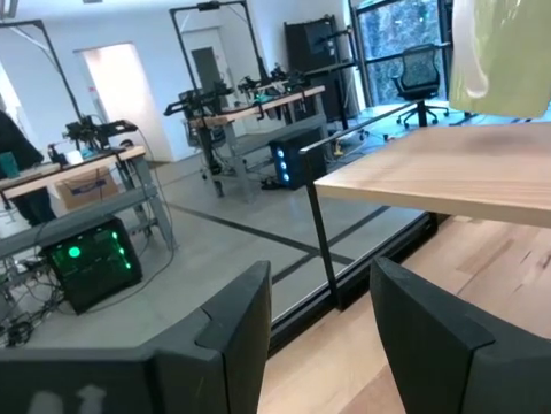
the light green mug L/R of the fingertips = right
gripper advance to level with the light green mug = 189 millimeters
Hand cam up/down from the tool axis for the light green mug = up
